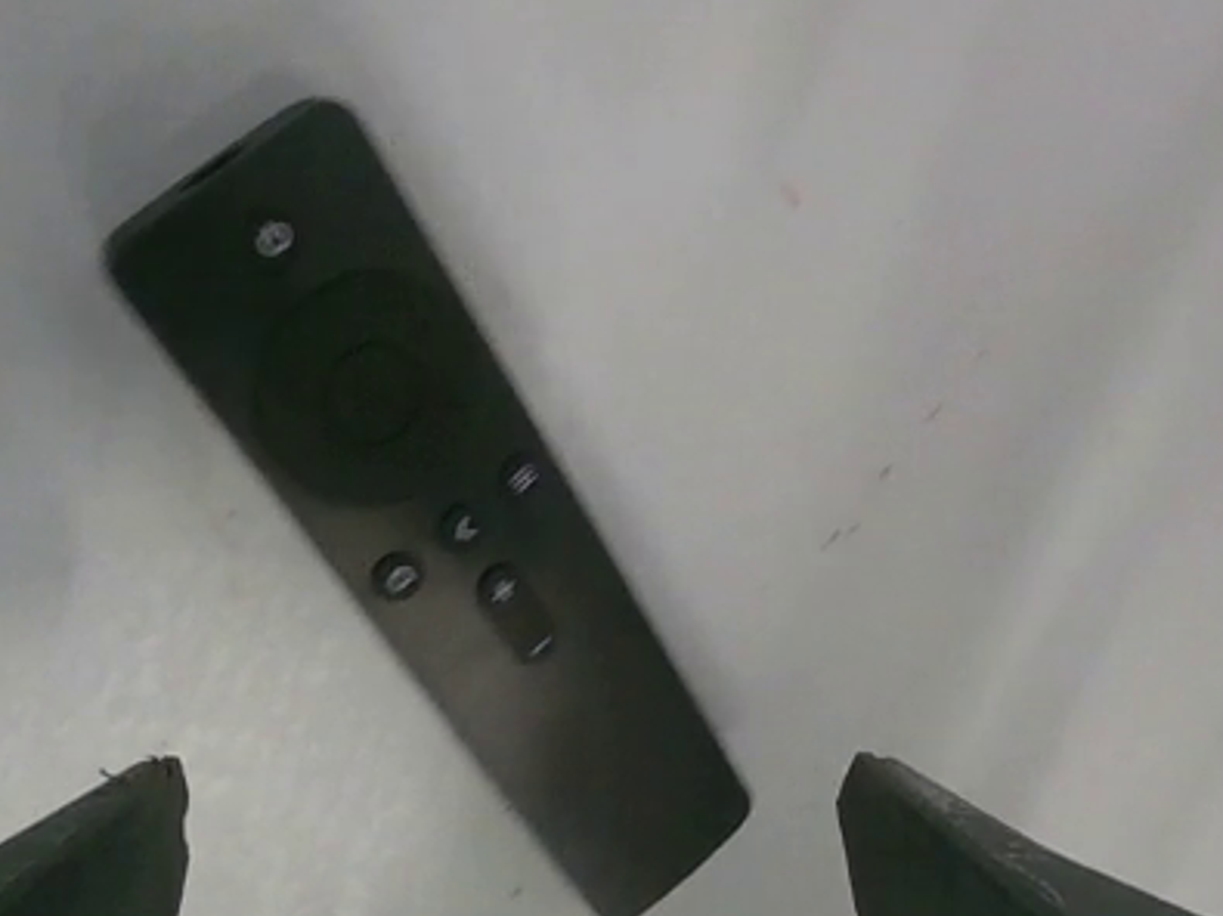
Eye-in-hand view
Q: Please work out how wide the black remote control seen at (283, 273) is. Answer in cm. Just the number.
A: 3.6
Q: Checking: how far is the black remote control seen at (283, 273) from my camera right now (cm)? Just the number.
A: 15.6
